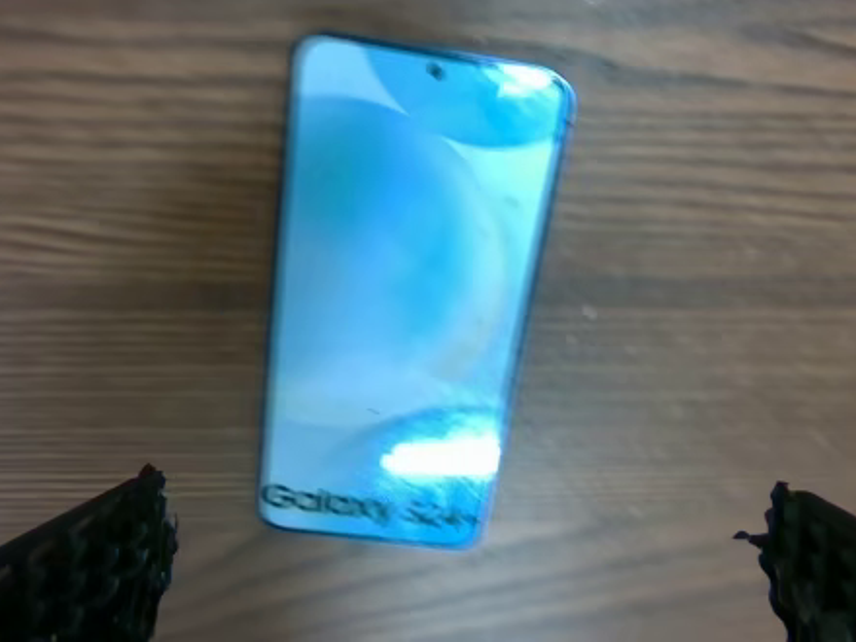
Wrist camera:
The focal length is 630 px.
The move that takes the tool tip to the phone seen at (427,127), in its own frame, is 0.5 in to the left, 1.5 in up and 4.0 in forward.
